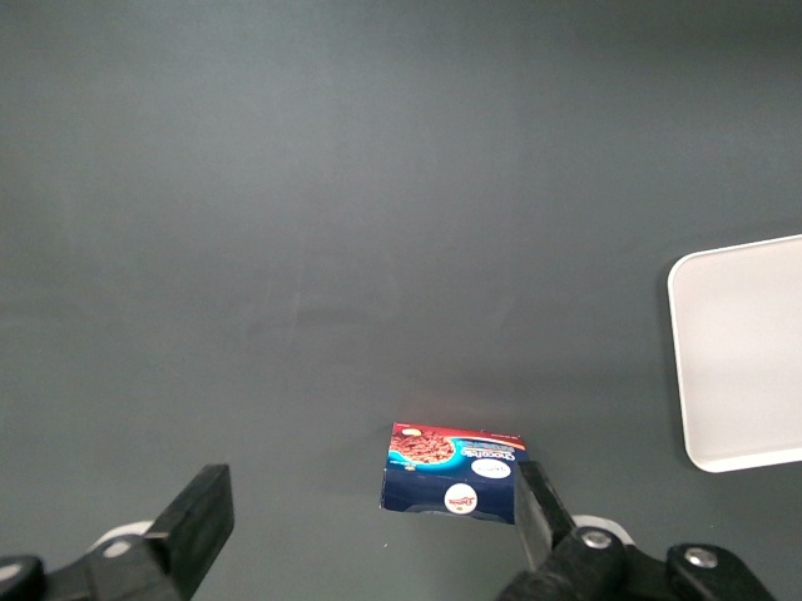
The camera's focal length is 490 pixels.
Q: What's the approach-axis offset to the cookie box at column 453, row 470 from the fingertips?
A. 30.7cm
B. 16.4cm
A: A
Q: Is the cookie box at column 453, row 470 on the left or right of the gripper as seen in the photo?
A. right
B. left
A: A
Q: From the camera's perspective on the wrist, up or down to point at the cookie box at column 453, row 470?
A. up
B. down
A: B
